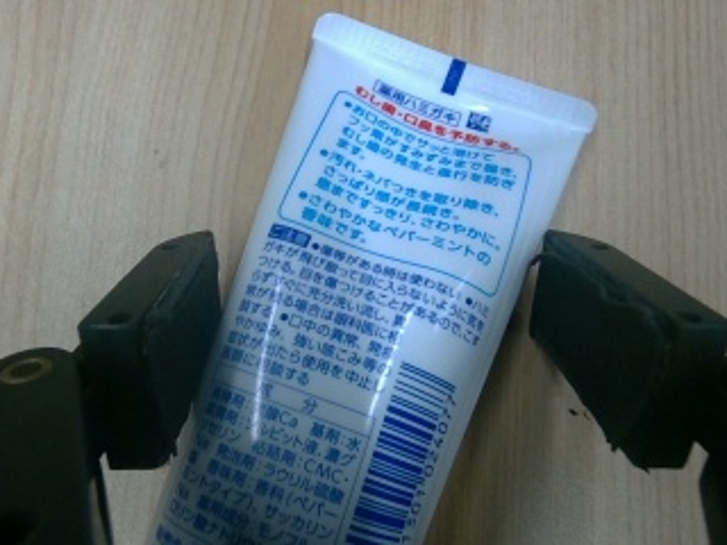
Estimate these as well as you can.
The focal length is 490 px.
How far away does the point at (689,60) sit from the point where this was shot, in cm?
11.5 cm
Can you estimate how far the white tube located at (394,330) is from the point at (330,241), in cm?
2.1 cm
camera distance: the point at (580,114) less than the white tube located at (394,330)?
no
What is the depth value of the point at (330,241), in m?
0.090 m
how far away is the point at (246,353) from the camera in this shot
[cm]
8.1 cm
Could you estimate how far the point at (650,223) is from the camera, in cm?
11.0 cm
